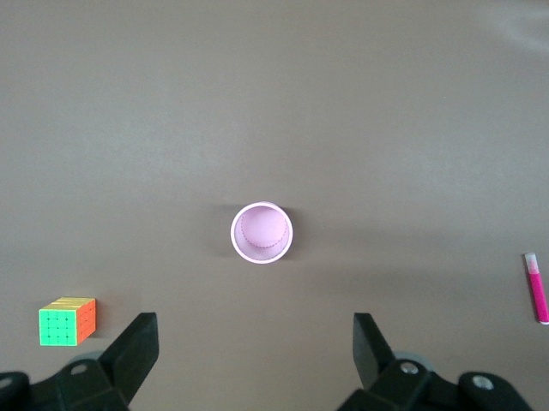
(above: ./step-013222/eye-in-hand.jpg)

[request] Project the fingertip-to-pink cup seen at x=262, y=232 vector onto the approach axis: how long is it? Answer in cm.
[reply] About 41.4 centimeters along the axis.
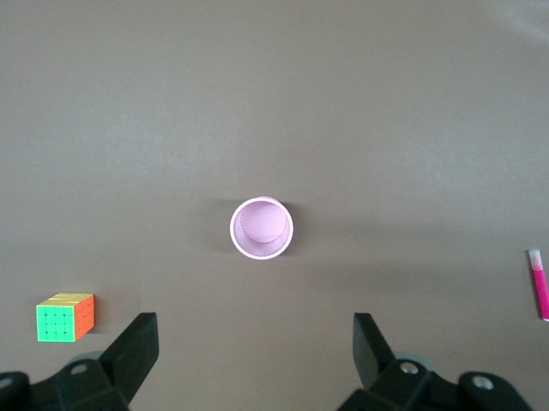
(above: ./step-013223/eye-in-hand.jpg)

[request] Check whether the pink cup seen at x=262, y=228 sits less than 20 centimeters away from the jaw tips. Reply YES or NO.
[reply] NO
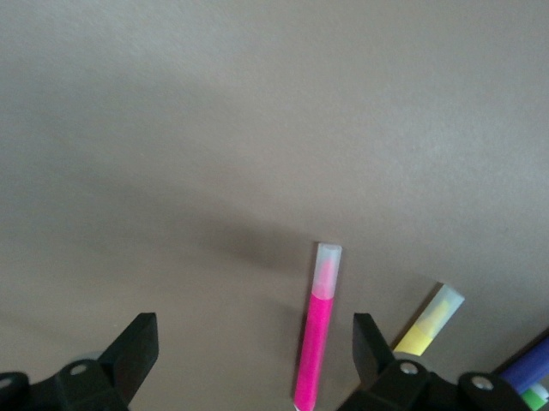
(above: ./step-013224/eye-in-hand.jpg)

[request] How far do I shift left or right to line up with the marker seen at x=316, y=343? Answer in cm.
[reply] Around 3.8 centimeters to the right.
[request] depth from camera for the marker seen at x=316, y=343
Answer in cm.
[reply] Looks like 23.4 centimeters.
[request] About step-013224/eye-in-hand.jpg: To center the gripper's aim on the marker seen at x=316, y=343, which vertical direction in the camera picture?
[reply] Shift down.
